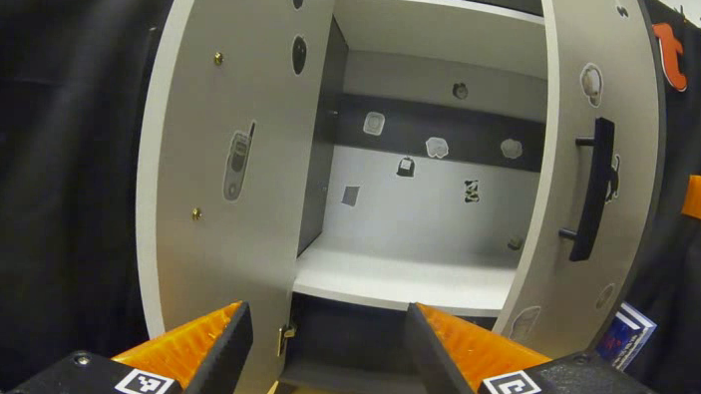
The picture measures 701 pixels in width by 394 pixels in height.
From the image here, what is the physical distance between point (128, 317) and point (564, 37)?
965mm

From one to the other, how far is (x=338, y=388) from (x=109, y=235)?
54.7 cm

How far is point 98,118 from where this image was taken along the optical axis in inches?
17.07

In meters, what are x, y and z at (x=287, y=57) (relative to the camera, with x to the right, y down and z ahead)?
(-0.050, -0.128, 0.232)

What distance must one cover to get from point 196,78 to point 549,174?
253mm

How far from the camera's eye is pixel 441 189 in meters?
0.600

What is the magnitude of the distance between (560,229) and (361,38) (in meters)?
0.468

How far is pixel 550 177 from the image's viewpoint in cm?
21.8

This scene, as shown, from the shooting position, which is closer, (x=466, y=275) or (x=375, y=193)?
(x=466, y=275)

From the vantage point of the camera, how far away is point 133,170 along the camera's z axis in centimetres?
56.0

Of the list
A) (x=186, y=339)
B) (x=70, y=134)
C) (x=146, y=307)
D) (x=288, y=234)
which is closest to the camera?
(x=186, y=339)

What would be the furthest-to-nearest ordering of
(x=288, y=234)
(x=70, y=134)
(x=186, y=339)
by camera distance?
(x=70, y=134), (x=288, y=234), (x=186, y=339)

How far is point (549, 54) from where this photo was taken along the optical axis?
8.15 inches

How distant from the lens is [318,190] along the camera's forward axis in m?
0.536

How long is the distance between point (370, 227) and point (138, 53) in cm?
63.1

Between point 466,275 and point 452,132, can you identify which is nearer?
point 466,275

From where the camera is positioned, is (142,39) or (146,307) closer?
(146,307)

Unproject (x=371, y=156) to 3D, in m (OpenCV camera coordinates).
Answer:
(0.041, -0.089, 0.609)

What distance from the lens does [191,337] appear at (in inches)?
4.15

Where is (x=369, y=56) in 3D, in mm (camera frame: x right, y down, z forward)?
(40, -310, 566)

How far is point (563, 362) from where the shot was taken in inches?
2.82

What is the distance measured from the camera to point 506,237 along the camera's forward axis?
1.960 feet

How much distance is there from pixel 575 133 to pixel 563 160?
0.033 m
